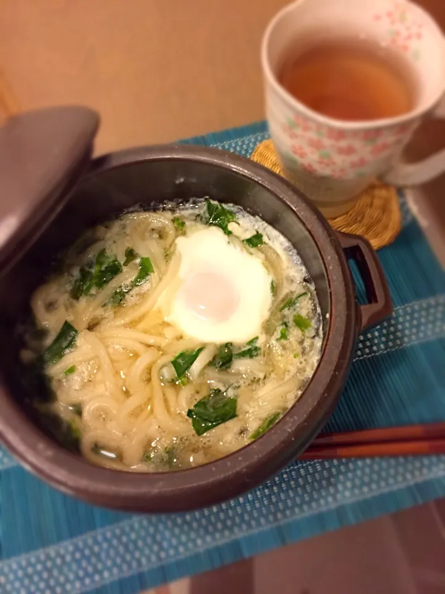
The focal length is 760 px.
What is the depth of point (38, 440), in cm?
32.2
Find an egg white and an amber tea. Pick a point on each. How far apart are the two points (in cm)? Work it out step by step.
Egg white: at (235, 276), depth ≈ 40.0 cm
Amber tea: at (348, 79), depth ≈ 39.3 cm
Difference across the image ≈ 11.7 cm
Depth difference = 40.0 - 39.3 = 0.7 cm
Total distance = √(difference across the image² + depth difference²) = √(11.7² + 0.7²) = 11.7 cm
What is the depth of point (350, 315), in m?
0.336
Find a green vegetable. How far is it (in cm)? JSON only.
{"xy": [212, 411], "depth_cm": 36.7}
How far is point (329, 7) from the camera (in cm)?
37.4
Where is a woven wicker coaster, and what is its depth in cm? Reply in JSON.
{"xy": [363, 213], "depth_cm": 43.8}
